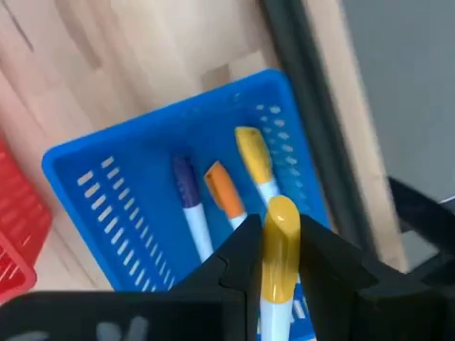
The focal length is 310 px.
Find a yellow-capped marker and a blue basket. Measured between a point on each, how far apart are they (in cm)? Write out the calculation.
Yellow-capped marker: at (250, 141), depth ≈ 18.6 cm
Blue basket: at (109, 173), depth ≈ 17.4 cm
Difference in the image plane ≈ 8.3 cm
Depth difference = 18.6 - 17.4 = 1.2 cm
Total distance = sqrt(difference in the image plane^2 + depth difference^2) = sqrt(8.3^2 + 1.2^2) = 8.4 cm
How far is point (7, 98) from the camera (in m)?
0.171
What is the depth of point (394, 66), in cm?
102.1
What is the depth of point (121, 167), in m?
0.187
